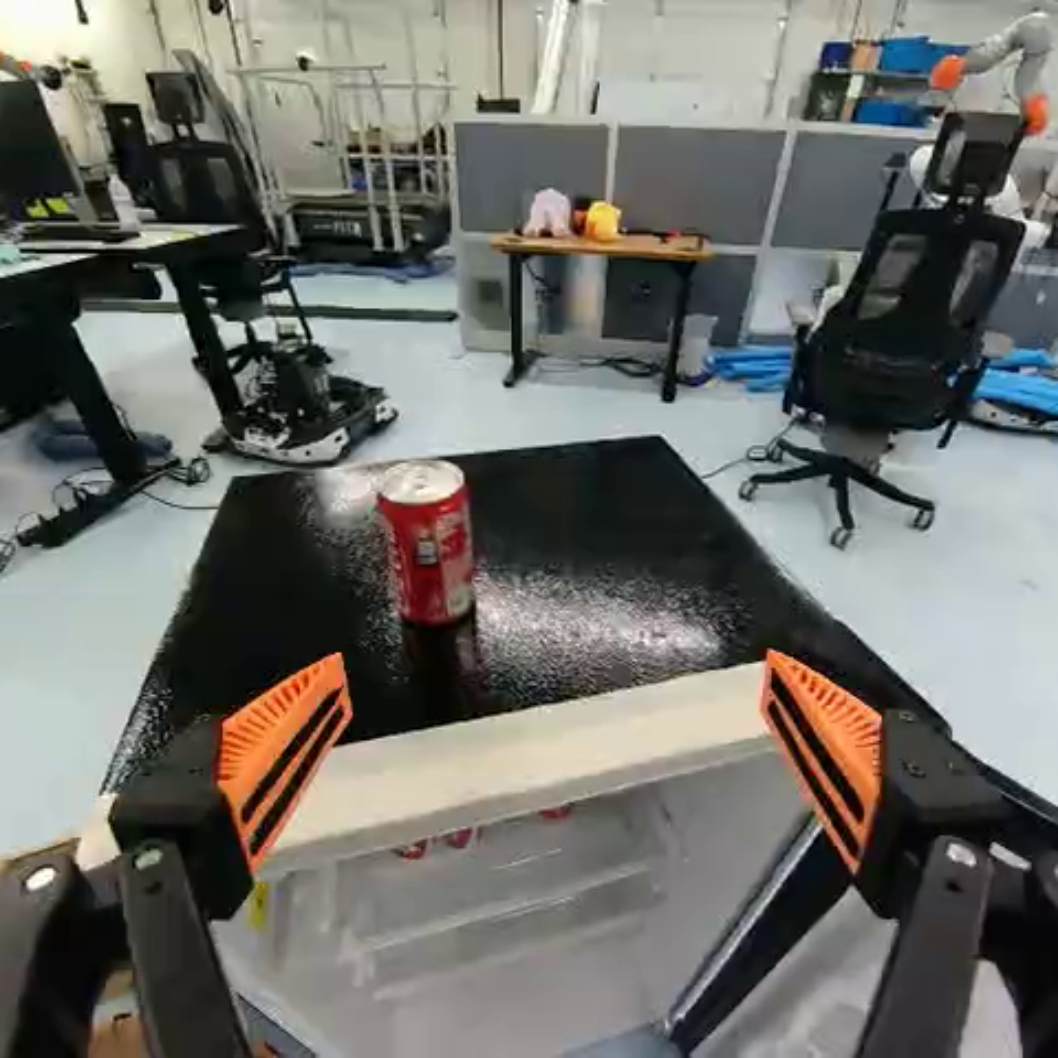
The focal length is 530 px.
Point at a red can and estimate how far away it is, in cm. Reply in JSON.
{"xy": [424, 501], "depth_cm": 31.9}
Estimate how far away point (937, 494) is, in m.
2.102
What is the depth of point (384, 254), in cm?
493.0
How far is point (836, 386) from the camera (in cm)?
172.8
